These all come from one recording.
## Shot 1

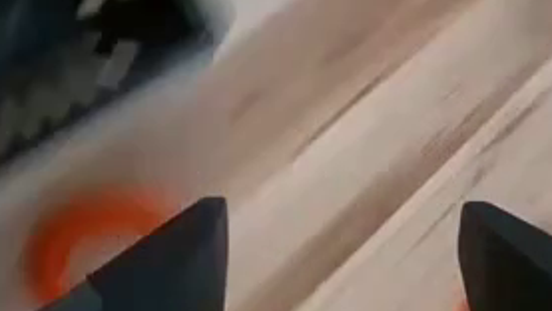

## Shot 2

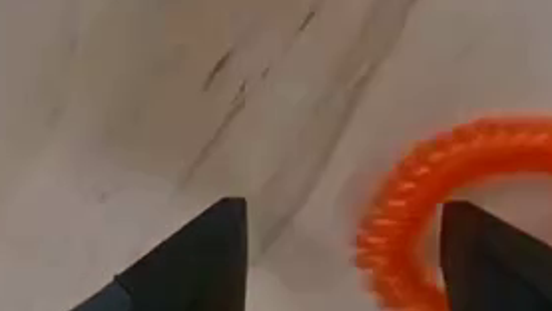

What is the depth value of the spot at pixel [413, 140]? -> 11.4 centimeters.
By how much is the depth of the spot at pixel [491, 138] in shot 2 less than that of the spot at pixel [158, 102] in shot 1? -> 8.5 centimeters.
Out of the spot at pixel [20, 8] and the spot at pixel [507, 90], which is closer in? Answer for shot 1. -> The spot at pixel [20, 8].
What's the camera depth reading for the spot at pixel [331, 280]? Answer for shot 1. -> 23.4 centimeters.
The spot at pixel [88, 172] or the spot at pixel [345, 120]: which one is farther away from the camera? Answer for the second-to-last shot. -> The spot at pixel [345, 120].
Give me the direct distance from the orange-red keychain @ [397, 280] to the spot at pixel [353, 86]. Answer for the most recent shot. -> 3.8 centimeters.
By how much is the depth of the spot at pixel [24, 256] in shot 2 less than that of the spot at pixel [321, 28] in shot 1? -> 10.5 centimeters.
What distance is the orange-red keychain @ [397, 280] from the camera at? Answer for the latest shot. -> 12.0 centimeters.
